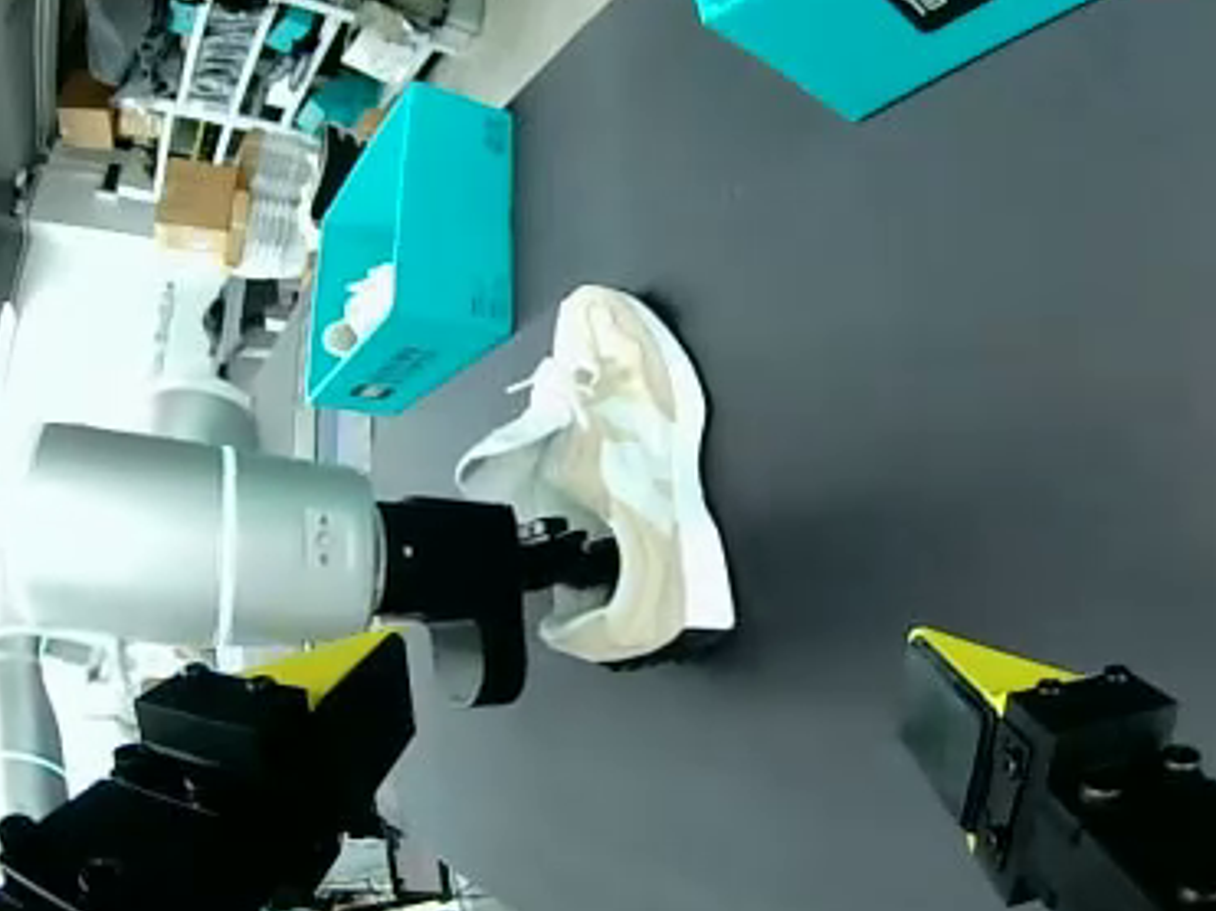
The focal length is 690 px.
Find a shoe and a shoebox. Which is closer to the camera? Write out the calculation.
Shoe: at (601, 450), depth ≈ 43.9 cm
Shoebox: at (421, 208), depth ≈ 67.2 cm
Comparison: 43.9 < 67.2
Closer: shoe
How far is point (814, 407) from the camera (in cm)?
42.0
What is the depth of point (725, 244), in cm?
49.4
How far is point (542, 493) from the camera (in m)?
0.425
